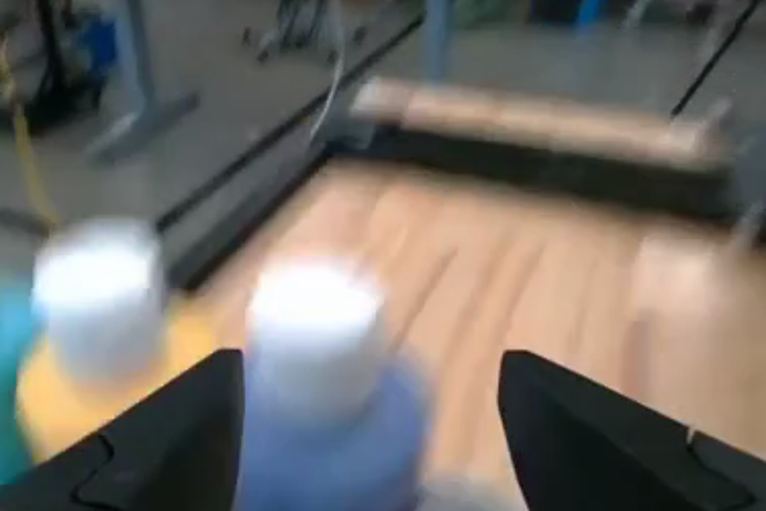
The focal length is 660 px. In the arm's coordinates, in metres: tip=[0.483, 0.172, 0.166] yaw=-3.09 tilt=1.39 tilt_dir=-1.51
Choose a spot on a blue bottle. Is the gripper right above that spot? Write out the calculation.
Blue bottle: at (321, 415)
Going straight down, the gripper lands: below the image
Error right in the image ≈ -0.010 m
Error up in the image ≈ 0.015 m
Image right, in the arm's axes = (cos(yaw), sin(yaw)) = (cos(-3.09), sin(-3.09)) = (-0.999, -0.052)
Image up, in the arm's axes = (-sin(yaw), cos(yaw)) = (0.052, -0.999)
Move = error right × image right + error up × image up = -0.010 × (-0.999, -0.052) + 0.015 × (0.052, -0.999) = (0.011, -0.014) m
Target = tip + move = (0.483, 0.172) + (0.011, -0.014) = (0.494, 0.158) m
Length of the move = √(0.011² + (-0.014)²) = 0.018 m
Lined up (within 0.02 m)? 0.018 < 0.02, so yes
